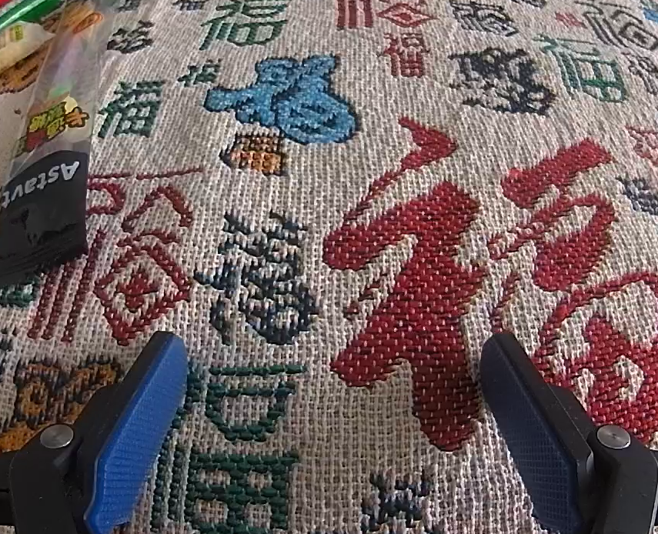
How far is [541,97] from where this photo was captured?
0.18m

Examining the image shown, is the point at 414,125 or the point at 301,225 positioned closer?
the point at 301,225

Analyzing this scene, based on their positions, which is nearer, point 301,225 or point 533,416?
point 533,416

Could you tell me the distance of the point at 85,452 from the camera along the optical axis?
0.07m

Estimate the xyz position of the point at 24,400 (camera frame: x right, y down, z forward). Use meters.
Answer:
(-0.085, 0.040, 0.111)

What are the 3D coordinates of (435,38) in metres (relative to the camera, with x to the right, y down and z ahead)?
(0.049, -0.104, 0.196)

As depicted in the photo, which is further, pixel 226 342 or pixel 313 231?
pixel 313 231

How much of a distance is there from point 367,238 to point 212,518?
0.293ft

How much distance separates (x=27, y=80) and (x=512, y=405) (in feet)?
0.83

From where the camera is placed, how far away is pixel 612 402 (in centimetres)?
11.1

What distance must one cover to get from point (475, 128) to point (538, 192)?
0.114 feet

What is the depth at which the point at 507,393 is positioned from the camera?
0.10 m

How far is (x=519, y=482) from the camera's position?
0.332ft

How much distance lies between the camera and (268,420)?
11.2cm

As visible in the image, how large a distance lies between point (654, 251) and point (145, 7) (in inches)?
10.84

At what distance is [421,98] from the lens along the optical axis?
0.18 metres

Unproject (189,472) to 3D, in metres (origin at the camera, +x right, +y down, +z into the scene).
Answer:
(-0.033, 0.050, 0.104)

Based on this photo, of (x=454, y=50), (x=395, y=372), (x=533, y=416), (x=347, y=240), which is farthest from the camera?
(x=454, y=50)

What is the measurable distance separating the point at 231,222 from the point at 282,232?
0.02m

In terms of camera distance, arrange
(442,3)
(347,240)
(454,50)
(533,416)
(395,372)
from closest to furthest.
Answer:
1. (533,416)
2. (395,372)
3. (347,240)
4. (454,50)
5. (442,3)

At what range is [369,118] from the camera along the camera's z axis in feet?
0.56

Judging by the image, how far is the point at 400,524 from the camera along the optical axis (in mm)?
98
